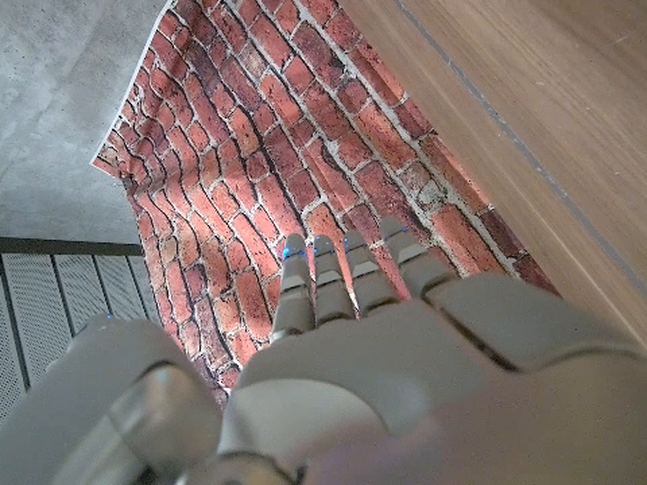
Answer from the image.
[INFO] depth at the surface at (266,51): 85 cm.
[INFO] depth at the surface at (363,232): 63 cm.
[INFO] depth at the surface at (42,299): 118 cm.
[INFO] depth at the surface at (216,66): 92 cm.
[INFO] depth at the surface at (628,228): 28 cm.
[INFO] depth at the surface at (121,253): 163 cm.
